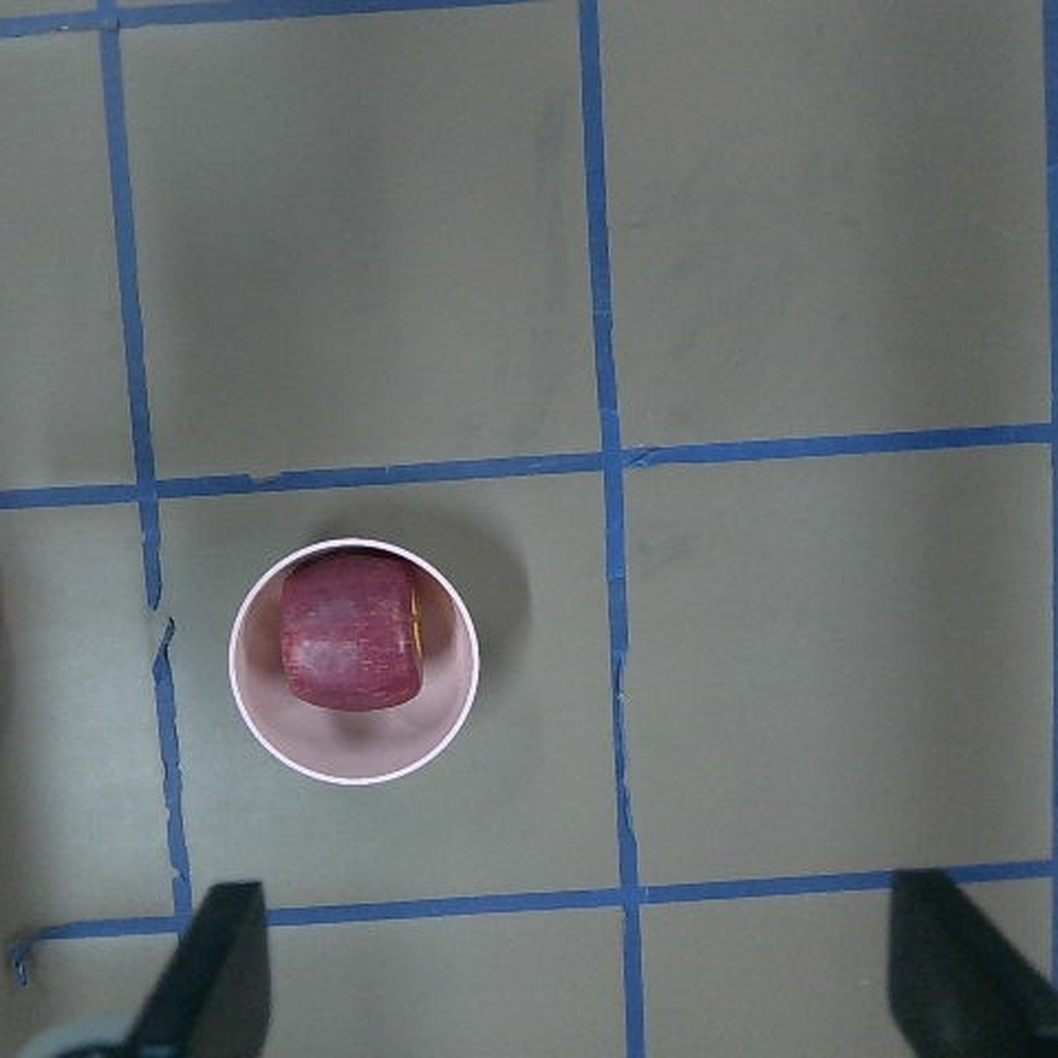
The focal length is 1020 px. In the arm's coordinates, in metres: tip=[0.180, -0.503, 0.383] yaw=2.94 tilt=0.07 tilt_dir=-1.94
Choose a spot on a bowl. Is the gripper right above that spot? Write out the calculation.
Bowl: pixel (327, 743)
Spot straight below the gripper: (517, 619)
Offset right in the image ≈ -0.097 m
Offset up in the image ≈ -0.056 m
Image right, in the arm's axes = (cos(yaw), sin(yaw)) = (cos(2.94), sin(2.94)) = (-0.980, 0.200)
Image up, in the arm's axes = (-sin(yaw), cos(yaw)) = (-0.200, -0.980)
Move = offset right · image right + offset up · image up = -0.097 · (-0.980, 0.200) + (-0.056) · (-0.200, -0.980) = (0.106, 0.035) m
Target = tip + move = (0.180, -0.503) + (0.106, 0.035) = (0.286, -0.468) m
Length of the move = √(0.106² + 0.035²) = 0.112 m
Lined up (within 0.02 m)? 0.112 ≥ 0.02, so no
